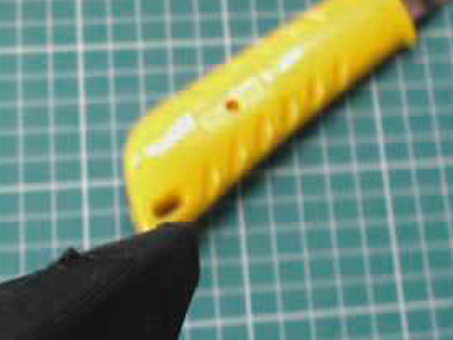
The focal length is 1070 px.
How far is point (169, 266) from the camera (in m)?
0.140
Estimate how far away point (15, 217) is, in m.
0.333
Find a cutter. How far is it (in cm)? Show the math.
Position in the image: (266, 97)
Endpoints: (245, 49), (306, 124)
Apparent size = √((306 - 245)² + (124 - 49)²) = 97 px
True size ≈ 3.1 cm
Depth = focal length · true size / apparent size = 1070 · 3.1 / 97 = 34.2 cm
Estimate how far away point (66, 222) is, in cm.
33.5
